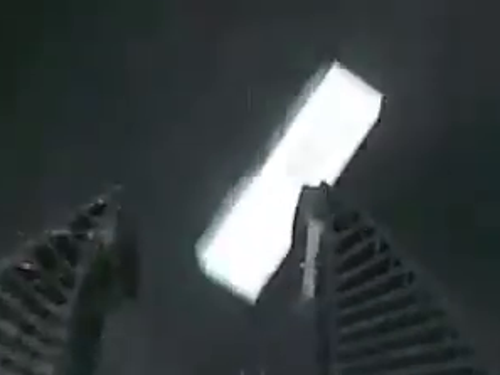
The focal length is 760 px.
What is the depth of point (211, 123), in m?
0.200
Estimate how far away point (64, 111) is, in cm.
19.7
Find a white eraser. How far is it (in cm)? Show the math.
Location: (293, 160)
Opposite edges: (217, 283), (359, 76)
Span in the image = √((359 - 217)² + (283 - 76)²) = 251 px
True span ≈ 6.6 cm
Depth = focal length · true span / span in the image = 760 · 6.6 / 251 = 20.0 cm
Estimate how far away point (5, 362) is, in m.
0.095
